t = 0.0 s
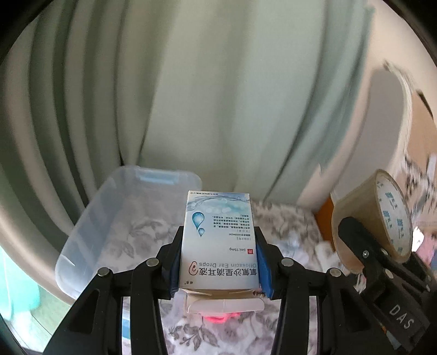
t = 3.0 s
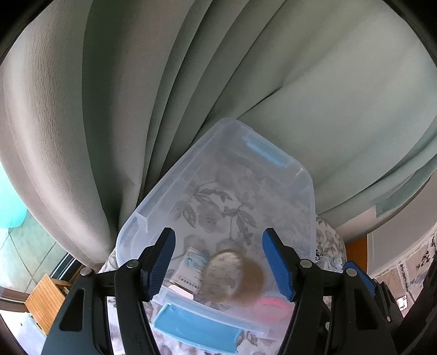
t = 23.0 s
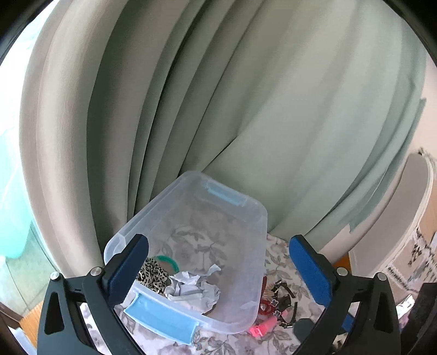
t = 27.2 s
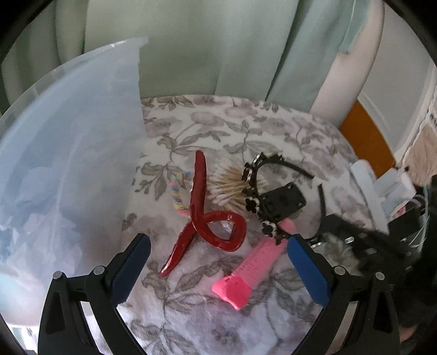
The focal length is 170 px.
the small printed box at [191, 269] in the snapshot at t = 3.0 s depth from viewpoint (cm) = 23.7
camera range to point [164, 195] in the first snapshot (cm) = 42.8
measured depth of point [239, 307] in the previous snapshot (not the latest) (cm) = 20.1
